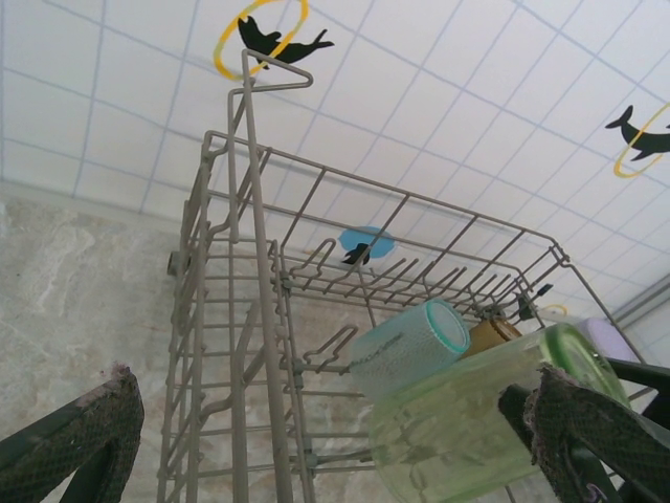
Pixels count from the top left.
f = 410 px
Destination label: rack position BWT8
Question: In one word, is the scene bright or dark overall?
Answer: Bright

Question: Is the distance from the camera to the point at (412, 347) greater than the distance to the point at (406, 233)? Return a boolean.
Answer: false

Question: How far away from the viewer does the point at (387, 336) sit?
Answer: 37.6 centimetres

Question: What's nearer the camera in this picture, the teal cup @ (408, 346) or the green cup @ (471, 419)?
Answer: the green cup

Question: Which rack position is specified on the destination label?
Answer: Rack position BWT8

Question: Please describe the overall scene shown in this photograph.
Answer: A grey wire rack stands against a wall, the upper part of which is covered in white tiles and decorated with dark sea-animal figures. Several cups or similar containers, including a translucent green one, rest in the rack. Dark, textured gripper fingers are visible at the lower left and lower right edges.

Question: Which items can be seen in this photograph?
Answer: A wire rack, several cup-like containers, a tiled wall with animal decorations and two dark gripper fingers are visible.

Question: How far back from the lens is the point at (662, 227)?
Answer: 69.4 centimetres

